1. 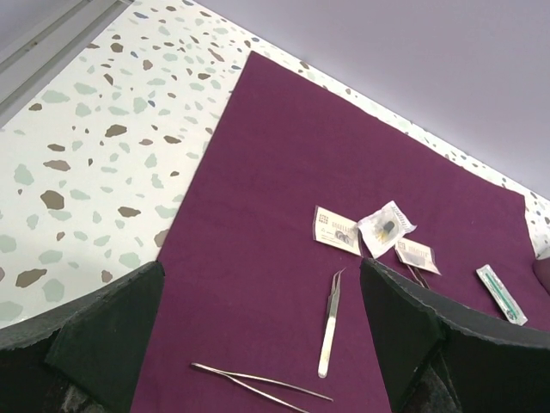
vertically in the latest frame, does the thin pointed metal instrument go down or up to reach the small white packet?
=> up
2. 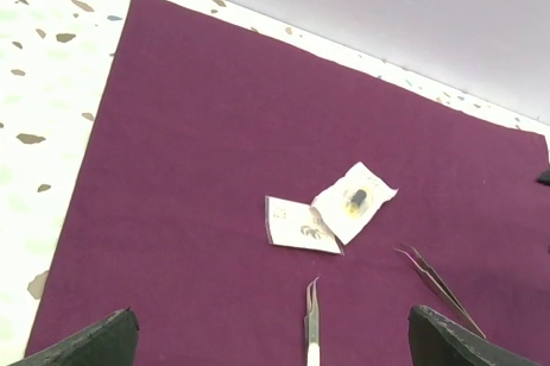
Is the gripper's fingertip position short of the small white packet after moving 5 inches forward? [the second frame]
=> yes
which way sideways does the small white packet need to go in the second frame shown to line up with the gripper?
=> left
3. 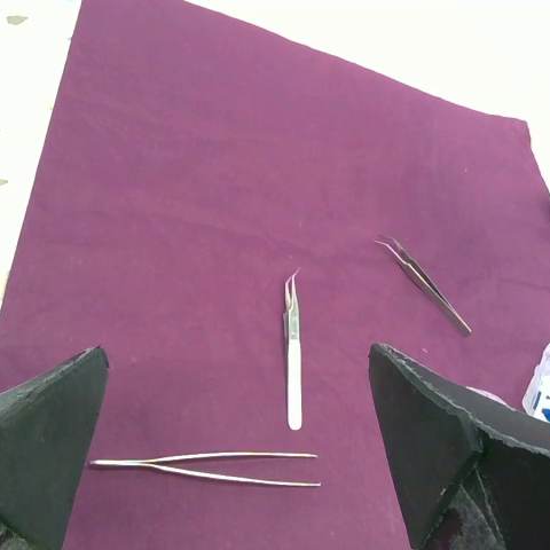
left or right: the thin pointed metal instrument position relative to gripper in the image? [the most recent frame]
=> right
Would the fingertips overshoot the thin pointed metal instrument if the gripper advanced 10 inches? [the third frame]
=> yes
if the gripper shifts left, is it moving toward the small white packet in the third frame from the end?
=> no
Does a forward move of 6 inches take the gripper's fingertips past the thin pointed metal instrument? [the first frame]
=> yes
